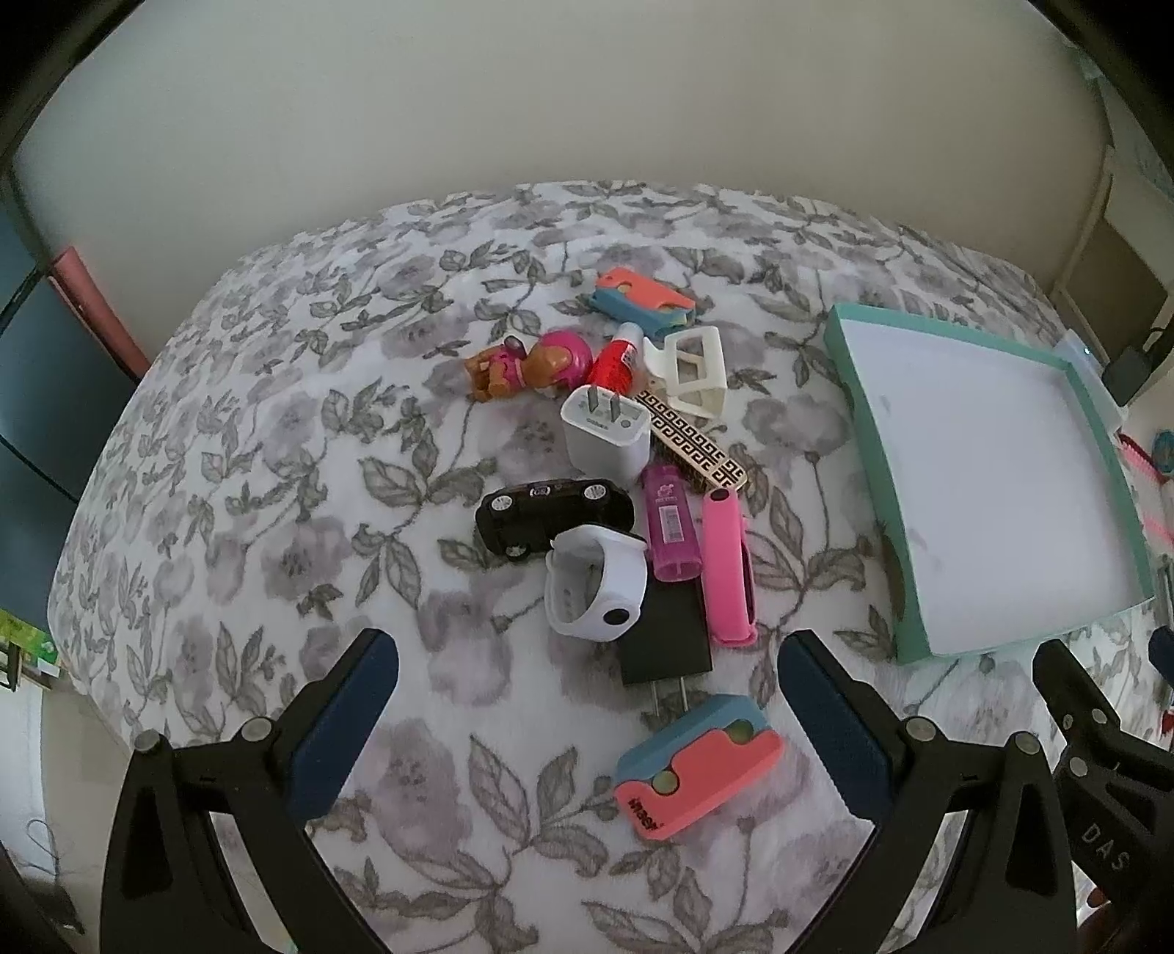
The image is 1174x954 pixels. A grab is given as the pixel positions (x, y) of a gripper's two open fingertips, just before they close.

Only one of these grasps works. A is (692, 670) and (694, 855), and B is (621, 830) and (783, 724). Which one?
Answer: B

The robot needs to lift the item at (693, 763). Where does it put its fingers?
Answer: [[608, 816], [775, 707]]

